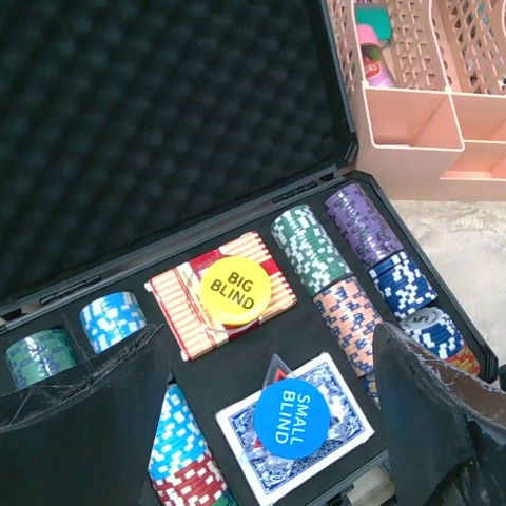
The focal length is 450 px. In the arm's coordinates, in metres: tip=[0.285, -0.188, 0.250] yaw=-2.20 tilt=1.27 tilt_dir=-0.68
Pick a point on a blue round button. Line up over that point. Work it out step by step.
Blue round button: pixel (292, 416)
Going straight down, the gripper lands at: (237, 403)
Gap right in the image ≈ 0.035 m
Gap up in the image ≈ -0.010 m
Image right, in the arm's axes = (cos(yaw), sin(yaw)) = (cos(-2.20), sin(-2.20)) = (-0.589, -0.808)
Image up, in the arm's axes = (-sin(yaw), cos(yaw)) = (0.808, -0.589)
Move = gap right × image right + gap up × image up = 0.035 × (-0.589, -0.808) + (-0.010) × (0.808, -0.589) = (-0.029, -0.022) m
Target = tip + move = (0.285, -0.188) + (-0.029, -0.022) = (0.256, -0.210) m
Distance to move = √((-0.029)² + (-0.022)²) = 0.036 m
Lined up before moving (within 0.02 m)? 0.036 ≥ 0.02, so no
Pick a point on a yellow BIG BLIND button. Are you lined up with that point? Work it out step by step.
Yellow BIG BLIND button: pixel (236, 289)
Going straight down, the gripper lands at: (237, 403)
Gap right in the image ≈ -0.006 m
Gap up in the image ≈ 0.073 m
Image right, in the arm's axes = (cos(yaw), sin(yaw)) = (cos(-2.20), sin(-2.20)) = (-0.589, -0.808)
Image up, in the arm's axes = (-sin(yaw), cos(yaw)) = (0.808, -0.589)
Move = gap right × image right + gap up × image up = -0.006 × (-0.589, -0.808) + 0.073 × (0.808, -0.589) = (0.063, -0.038) m
Target = tip + move = (0.285, -0.188) + (0.063, -0.038) = (0.348, -0.226) m
Distance to move = √(0.063² + (-0.038)²) = 0.074 m
Lined up (within 0.02 m)? 0.074 ≥ 0.02, so no
